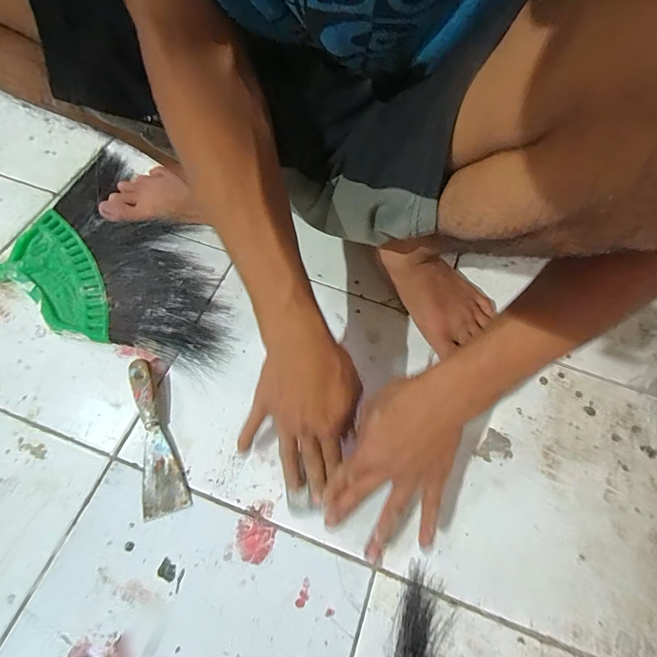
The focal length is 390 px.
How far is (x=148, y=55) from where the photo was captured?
0.291 metres

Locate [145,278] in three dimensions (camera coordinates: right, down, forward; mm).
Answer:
(-237, -65, 512)

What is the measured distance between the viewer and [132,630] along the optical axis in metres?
0.362

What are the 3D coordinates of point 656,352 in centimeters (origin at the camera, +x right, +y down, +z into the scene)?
(44.2, 3.2, 53.3)

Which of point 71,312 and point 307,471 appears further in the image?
point 71,312

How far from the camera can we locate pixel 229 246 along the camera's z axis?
336 millimetres

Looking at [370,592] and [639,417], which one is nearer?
[370,592]

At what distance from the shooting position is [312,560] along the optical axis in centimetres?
39.8

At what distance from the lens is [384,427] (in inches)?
14.10

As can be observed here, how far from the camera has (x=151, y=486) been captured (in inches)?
16.31

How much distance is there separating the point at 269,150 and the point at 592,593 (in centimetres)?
52.1

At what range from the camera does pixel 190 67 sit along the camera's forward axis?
0.279 meters

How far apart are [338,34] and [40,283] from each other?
0.471 m

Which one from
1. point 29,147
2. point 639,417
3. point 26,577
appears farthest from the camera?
point 29,147

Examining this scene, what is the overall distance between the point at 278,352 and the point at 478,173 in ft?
0.724

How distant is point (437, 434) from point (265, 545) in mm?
210

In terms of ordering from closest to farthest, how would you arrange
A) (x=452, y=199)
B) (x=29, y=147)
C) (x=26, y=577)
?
(x=452, y=199) → (x=26, y=577) → (x=29, y=147)

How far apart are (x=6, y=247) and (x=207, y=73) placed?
452mm

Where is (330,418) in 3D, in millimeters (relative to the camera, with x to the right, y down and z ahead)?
(2, 86, 378)

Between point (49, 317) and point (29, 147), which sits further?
point (29, 147)

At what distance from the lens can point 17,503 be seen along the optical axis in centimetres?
40.2

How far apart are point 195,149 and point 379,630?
452 mm

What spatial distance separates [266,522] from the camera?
0.410 m
